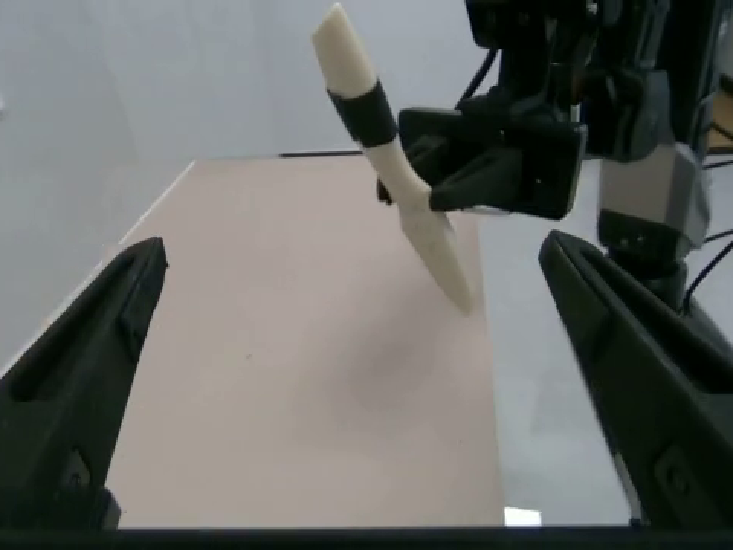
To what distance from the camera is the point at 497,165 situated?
28.7cm

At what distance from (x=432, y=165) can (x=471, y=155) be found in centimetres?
2.5

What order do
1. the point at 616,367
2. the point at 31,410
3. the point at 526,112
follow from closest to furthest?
the point at 31,410
the point at 616,367
the point at 526,112

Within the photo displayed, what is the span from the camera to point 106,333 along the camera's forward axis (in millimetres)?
89

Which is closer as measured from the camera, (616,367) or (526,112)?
(616,367)

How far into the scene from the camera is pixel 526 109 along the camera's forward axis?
0.300 metres

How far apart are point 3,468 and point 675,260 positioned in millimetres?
540

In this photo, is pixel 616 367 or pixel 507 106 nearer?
pixel 616 367

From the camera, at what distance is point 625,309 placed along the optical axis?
0.336 ft

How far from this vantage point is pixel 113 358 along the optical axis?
0.092m

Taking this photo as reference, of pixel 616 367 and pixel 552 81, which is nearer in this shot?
pixel 616 367

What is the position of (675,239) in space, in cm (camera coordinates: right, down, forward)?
(27.5, -3.2, 46.9)

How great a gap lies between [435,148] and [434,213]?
0.190 feet

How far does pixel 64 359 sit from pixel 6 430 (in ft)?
0.057

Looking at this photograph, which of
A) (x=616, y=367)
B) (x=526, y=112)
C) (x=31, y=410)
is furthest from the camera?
(x=526, y=112)

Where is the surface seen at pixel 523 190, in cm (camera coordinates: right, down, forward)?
(9.2, -5.0, 30.5)

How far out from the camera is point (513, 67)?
0.312m

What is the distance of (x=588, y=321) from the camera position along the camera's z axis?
11.1cm

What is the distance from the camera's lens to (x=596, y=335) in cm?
10.8

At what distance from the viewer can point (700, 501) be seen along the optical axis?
0.081 m

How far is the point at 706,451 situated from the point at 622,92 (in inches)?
12.38

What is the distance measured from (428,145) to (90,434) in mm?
268

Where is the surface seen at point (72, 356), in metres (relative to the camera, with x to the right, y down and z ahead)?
(-0.052, 0.015, 0.084)
